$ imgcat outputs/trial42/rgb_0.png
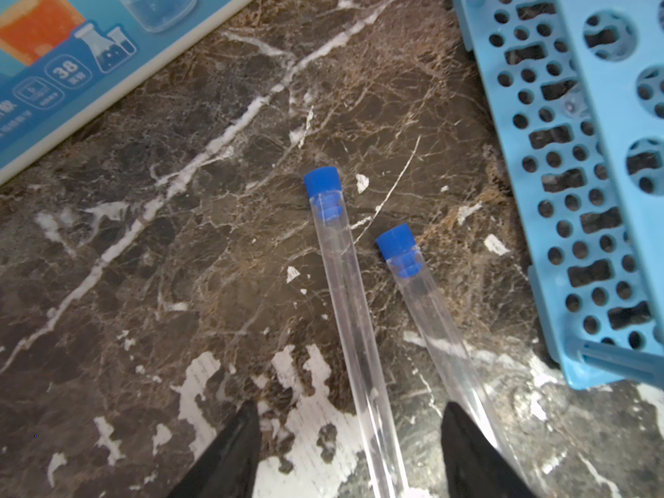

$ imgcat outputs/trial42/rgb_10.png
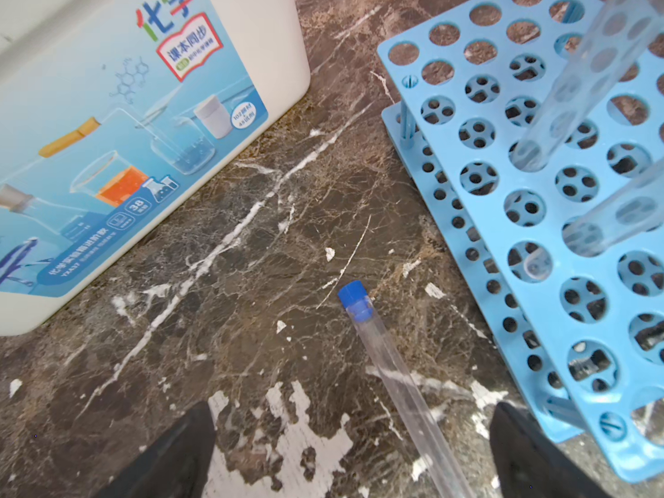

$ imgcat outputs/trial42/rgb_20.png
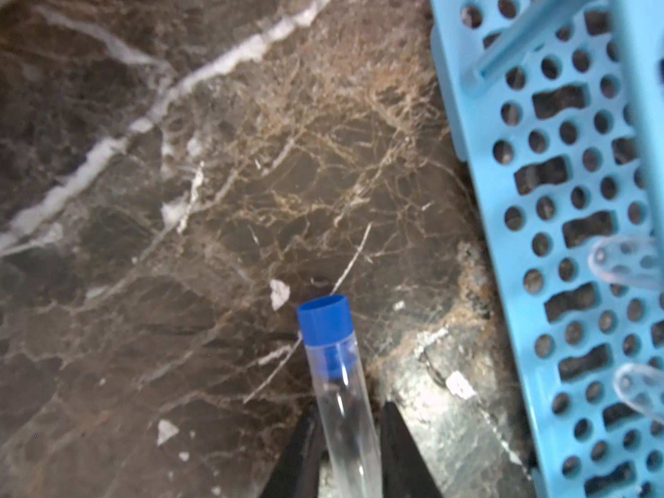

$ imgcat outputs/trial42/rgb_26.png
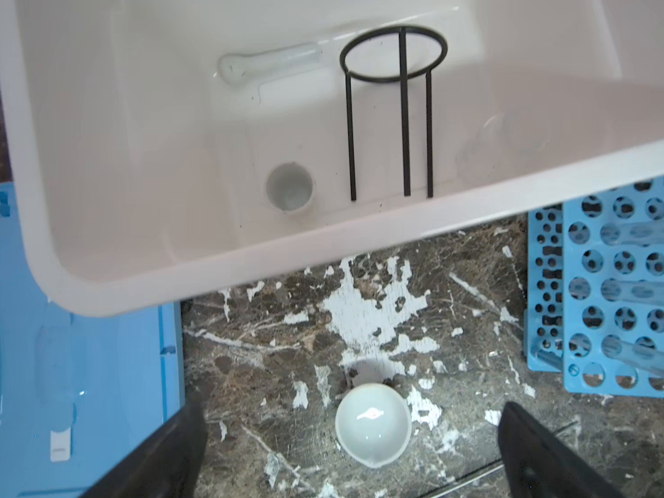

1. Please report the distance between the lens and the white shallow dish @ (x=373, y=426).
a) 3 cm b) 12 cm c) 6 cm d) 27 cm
d
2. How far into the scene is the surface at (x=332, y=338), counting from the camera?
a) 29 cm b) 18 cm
a
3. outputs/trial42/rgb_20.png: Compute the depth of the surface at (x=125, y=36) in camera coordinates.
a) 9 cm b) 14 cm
a
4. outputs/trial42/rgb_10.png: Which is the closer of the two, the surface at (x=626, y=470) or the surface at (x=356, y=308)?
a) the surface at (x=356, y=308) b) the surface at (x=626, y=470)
b
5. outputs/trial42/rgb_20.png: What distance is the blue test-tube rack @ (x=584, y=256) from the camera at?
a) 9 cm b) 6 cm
a
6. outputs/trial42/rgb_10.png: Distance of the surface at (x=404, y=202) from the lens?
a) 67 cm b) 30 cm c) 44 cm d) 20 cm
d
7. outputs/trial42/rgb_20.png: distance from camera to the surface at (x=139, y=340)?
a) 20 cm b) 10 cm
b
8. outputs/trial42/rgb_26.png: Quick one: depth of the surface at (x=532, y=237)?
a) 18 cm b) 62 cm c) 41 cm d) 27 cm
d
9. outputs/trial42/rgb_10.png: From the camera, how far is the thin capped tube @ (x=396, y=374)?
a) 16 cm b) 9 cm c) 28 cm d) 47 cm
a
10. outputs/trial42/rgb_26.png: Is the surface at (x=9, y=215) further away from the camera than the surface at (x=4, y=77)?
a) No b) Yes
b
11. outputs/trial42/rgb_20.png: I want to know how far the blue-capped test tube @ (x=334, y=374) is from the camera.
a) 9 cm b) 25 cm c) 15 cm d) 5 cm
a
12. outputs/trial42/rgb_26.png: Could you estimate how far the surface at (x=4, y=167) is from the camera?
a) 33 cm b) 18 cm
a
